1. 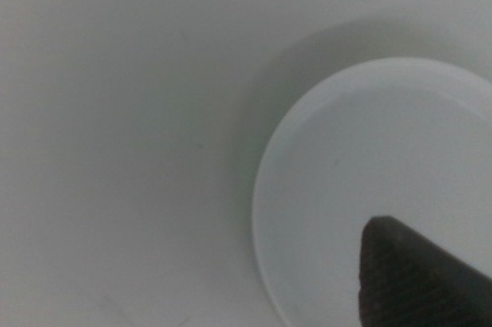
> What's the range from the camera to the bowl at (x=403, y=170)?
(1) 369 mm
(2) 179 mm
(1) 369 mm
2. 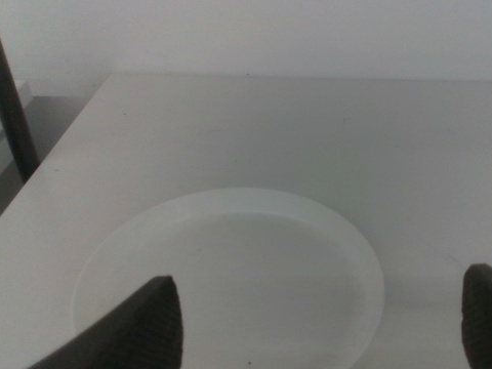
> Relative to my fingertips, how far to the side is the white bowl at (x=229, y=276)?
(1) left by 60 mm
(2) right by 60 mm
(1) left by 60 mm
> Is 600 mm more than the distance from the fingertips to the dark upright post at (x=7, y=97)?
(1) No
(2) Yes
(2) Yes
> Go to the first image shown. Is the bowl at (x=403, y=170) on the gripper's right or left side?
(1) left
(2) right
(2) right
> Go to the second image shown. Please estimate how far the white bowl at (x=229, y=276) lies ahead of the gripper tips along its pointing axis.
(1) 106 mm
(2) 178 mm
(2) 178 mm
